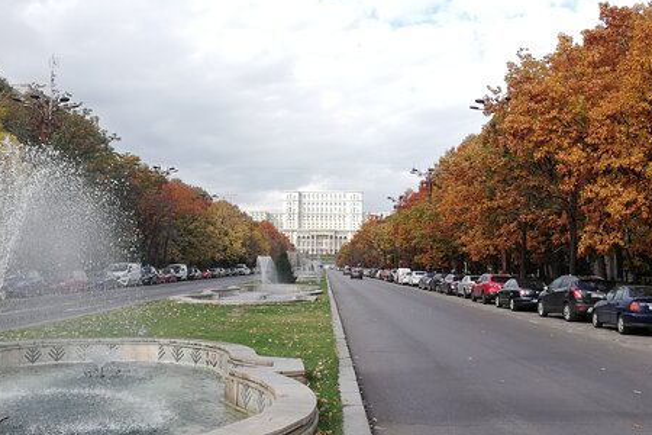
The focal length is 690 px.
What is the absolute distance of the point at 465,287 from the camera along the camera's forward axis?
139ft

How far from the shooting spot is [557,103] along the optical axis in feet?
85.0

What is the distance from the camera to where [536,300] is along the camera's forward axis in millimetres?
30433

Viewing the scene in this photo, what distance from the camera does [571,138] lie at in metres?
25.3

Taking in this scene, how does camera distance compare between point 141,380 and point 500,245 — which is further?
point 500,245

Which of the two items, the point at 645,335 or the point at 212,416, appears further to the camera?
the point at 645,335

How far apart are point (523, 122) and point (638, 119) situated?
4703mm

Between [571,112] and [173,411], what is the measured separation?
20.7 m

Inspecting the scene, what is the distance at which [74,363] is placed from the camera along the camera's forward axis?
1218 cm

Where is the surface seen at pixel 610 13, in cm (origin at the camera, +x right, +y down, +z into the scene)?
(1166, -835, 2901)

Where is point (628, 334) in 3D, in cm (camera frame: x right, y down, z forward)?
(867, 336, 2024)

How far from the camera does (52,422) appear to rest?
7581mm

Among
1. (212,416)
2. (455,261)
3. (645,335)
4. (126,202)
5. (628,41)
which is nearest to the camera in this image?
(212,416)

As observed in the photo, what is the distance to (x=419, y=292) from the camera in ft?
168

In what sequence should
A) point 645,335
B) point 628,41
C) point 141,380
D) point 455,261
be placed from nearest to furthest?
1. point 141,380
2. point 645,335
3. point 628,41
4. point 455,261

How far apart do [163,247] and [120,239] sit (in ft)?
23.8

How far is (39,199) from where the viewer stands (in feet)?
120

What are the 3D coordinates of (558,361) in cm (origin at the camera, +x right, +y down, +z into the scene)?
(445, 277, 1344)

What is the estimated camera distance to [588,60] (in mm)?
27124

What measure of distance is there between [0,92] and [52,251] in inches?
544

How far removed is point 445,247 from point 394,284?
13.3m

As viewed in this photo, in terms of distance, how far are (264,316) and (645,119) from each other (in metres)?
13.3

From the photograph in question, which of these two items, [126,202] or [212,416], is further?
[126,202]
